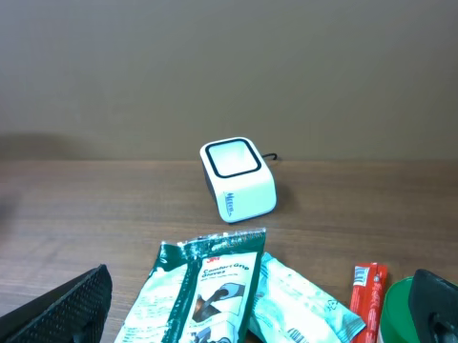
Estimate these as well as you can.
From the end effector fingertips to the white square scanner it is 36.3 cm.
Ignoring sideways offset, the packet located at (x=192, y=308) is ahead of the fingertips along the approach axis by 13.4 cm.
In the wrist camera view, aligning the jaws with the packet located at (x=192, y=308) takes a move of 6.4 cm to the left and 16.3 cm down.
